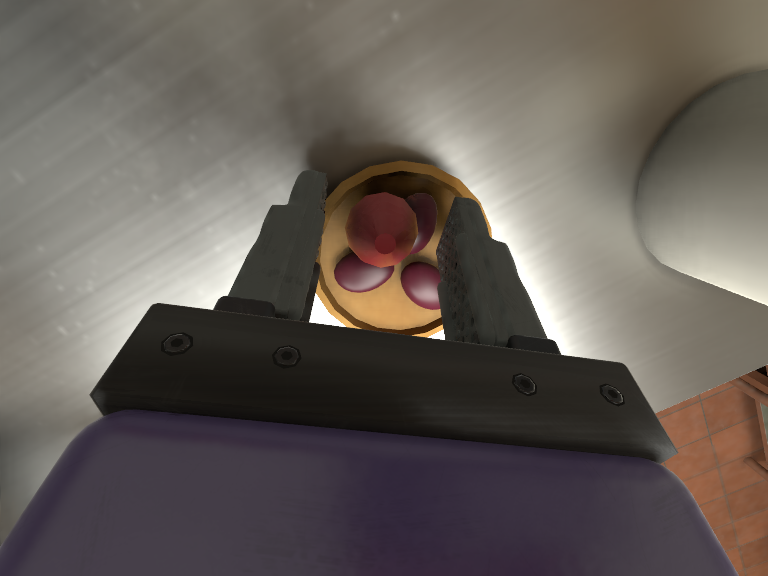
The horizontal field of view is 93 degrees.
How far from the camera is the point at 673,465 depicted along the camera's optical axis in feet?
4.987

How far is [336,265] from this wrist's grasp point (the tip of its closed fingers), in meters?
0.034

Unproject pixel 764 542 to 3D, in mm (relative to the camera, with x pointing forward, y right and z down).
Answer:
(1741, 1833, 1226)

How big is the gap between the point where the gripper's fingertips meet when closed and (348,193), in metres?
0.021

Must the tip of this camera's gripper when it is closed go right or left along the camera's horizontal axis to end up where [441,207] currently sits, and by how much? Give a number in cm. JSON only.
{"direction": "right", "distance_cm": 2.5}

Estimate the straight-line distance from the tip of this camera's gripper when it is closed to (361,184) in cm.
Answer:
1.9

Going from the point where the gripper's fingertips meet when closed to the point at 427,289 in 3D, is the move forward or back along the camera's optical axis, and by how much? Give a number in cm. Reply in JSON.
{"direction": "forward", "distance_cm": 1.9}

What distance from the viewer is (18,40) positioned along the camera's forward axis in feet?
0.485

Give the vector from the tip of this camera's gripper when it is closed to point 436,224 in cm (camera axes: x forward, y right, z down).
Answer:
(1.6, 2.3, 0.1)

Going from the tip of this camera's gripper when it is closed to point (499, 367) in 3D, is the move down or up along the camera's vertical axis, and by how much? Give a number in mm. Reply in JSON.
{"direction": "down", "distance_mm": 45}

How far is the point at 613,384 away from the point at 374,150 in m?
0.139

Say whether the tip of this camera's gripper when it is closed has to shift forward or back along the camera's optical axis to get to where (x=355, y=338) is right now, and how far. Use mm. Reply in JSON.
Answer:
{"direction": "back", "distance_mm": 83}

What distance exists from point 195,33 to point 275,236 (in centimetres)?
11.4

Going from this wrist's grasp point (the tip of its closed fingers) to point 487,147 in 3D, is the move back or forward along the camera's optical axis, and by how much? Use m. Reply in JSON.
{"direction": "forward", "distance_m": 0.023}

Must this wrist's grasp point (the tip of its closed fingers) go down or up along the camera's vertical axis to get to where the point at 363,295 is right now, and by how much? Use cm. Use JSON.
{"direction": "down", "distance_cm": 3.4}

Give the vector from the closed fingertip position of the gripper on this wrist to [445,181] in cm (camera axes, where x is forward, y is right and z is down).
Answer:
(0.6, 2.6, -1.6)

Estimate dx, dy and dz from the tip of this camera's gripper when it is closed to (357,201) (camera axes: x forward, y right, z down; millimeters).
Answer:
(10, -13, -8)

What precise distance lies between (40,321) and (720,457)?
7.184ft

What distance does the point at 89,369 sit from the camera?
0.203 metres

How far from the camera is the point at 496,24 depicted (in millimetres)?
155
